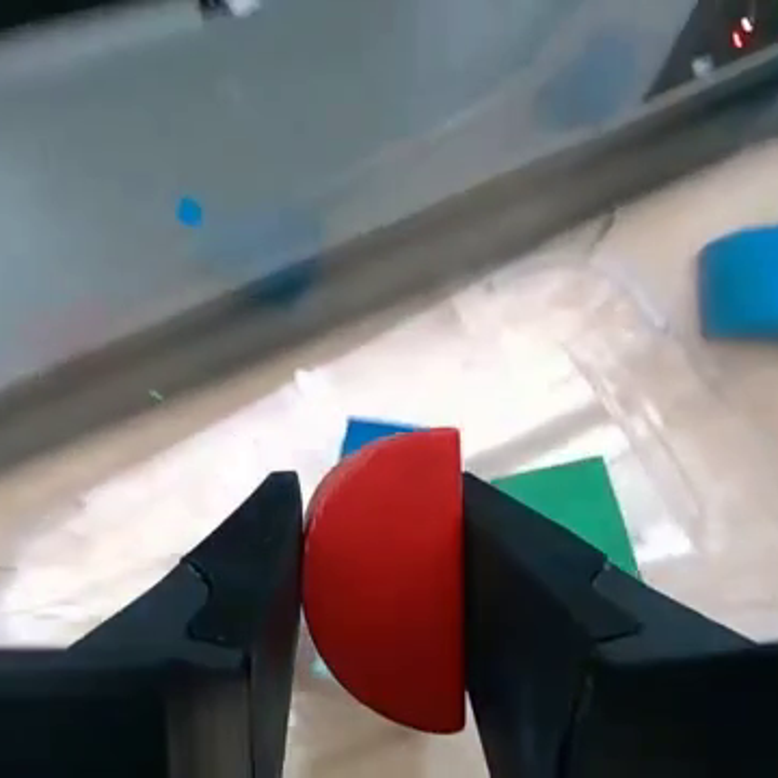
Prompt: Reading the picture upward from its lower edge, which comes last, the blue block near 770,282 or the red half-round block near 385,528?
Response: the blue block

Prompt: Would pushing the red half-round block near 385,528 toward the green block near 567,489 send it rightward in this image?
Response: yes

Prompt: If the centre marker had to be moved to sit on the green block near 567,489, should the marker go right or left?
Response: right

Prompt: Suppose the frame were flipped horizontally; would the red half-round block near 385,528 then be leftward of the blue block near 770,282?
Response: no

Prompt: Cropping in from just one edge, from which edge, bottom or top, would the green block near 567,489 survive longer than the blue block near 770,282?
Response: top

